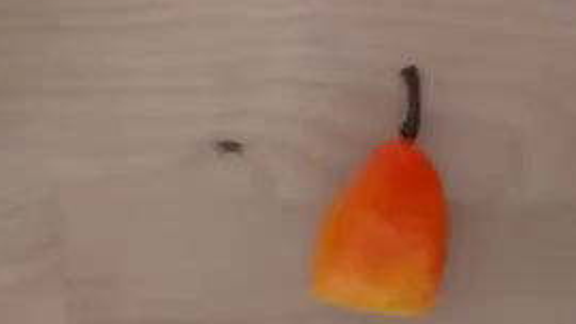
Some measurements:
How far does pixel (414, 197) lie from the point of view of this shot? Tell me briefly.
5.3 in or so.
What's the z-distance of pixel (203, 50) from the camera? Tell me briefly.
About 6.2 in from the camera.
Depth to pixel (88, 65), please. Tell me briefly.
6.4 in from the camera.
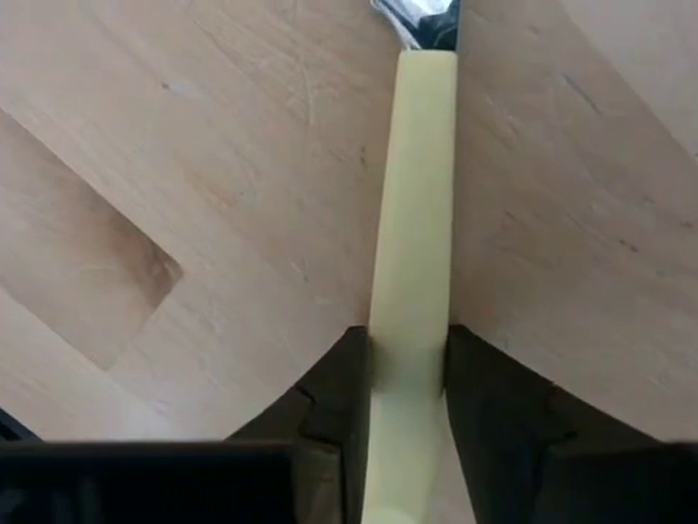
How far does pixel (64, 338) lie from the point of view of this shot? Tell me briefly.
4.6 in or so.
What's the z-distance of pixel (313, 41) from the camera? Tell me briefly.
About 3.3 in from the camera.
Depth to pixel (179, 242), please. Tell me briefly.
4.0 in from the camera.
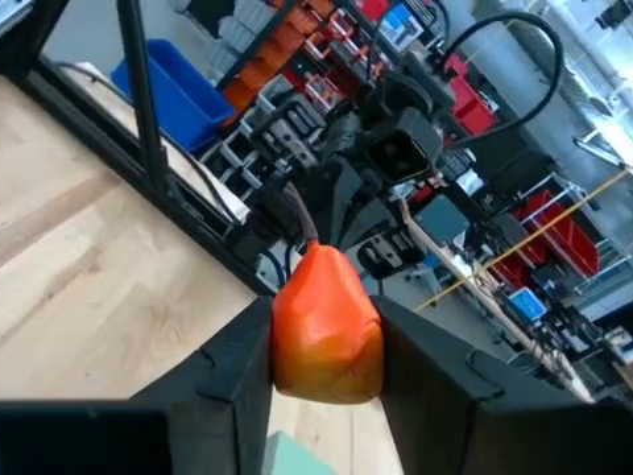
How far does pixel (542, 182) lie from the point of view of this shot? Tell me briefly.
182.6 in or so.
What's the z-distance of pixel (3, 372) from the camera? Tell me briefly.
About 10.9 in from the camera.
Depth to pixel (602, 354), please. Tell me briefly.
188.4 in from the camera.
